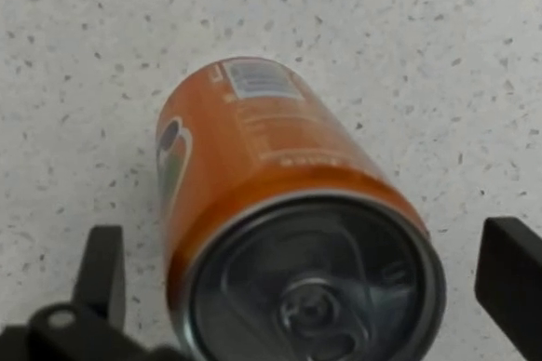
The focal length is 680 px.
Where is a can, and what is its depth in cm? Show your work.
Pixel: (303, 266)
Opposite edges: (164, 237), (420, 218)
Apparent size = sqrt((420 - 164)^2 + (237 - 218)^2) = 257 px
Actual size ≈ 5.2 cm
Depth = focal length * actual size / apparent size = 680 * 5.2 / 257 = 13.8 cm
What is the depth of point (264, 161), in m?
0.138
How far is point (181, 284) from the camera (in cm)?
13.4
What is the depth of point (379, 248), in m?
0.134
